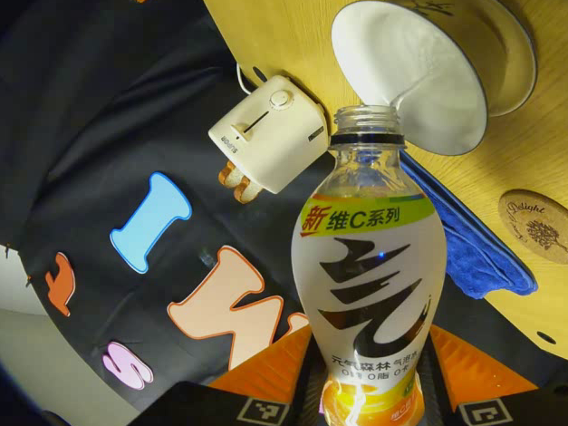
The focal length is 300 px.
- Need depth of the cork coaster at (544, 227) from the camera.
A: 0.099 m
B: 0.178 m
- B
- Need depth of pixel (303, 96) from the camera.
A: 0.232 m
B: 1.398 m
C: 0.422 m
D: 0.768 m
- C
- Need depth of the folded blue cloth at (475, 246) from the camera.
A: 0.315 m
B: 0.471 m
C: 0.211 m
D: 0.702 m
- A
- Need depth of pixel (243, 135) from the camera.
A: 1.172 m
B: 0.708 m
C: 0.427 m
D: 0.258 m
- C
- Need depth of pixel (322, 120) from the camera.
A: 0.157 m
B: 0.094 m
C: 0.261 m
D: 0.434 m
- D
